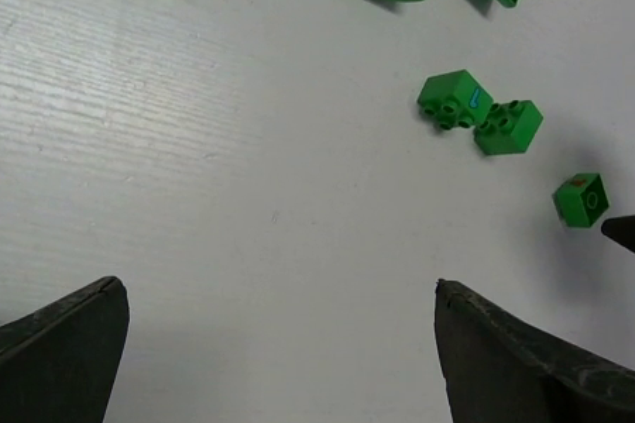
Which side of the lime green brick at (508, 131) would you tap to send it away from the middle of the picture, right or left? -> left
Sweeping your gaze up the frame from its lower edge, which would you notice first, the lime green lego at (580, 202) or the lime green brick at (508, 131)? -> the lime green lego
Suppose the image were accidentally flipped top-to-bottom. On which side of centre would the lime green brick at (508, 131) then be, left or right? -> right
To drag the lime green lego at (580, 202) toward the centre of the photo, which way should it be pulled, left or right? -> left
